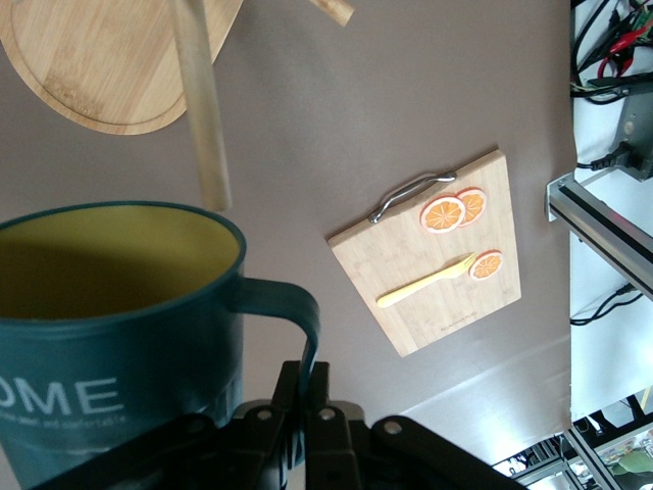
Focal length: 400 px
pixel [136, 249] depth (inches):
6
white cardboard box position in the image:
No white cardboard box in this image
cup pixel:
[112, 337]
sensor-to-pixel [108, 66] distance (inches):
12
